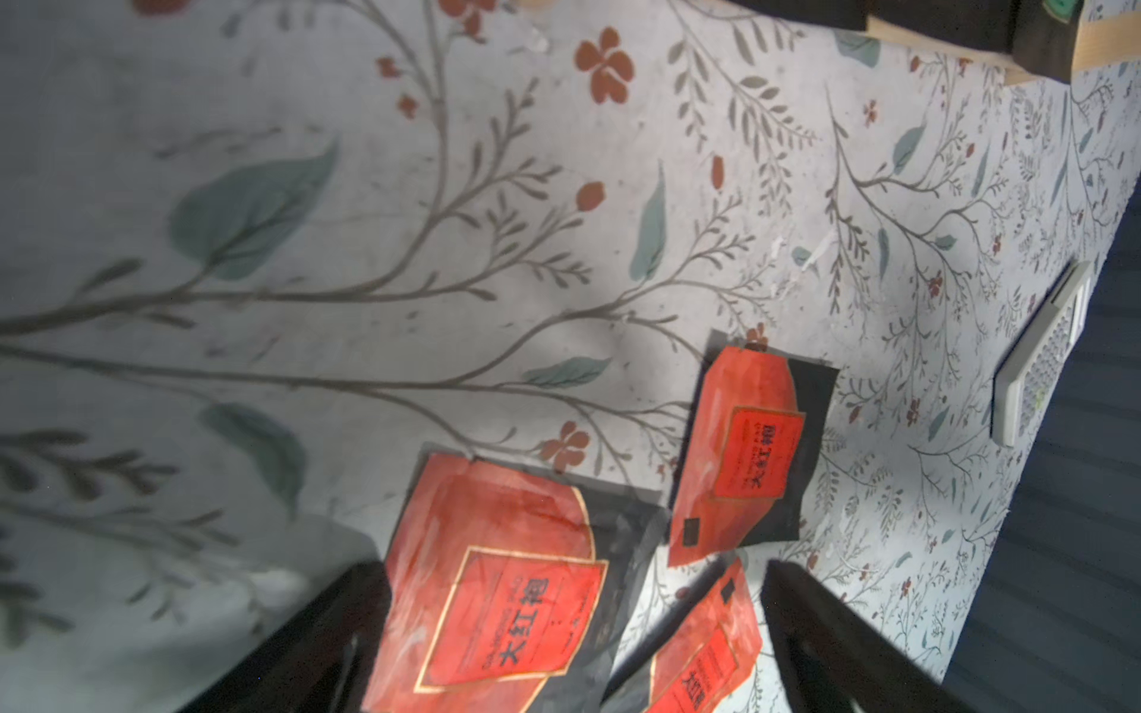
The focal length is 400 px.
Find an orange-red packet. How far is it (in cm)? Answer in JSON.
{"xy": [766, 394], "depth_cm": 16.1}
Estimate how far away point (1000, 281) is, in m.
0.287
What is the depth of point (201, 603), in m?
0.080
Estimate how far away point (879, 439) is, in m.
0.234
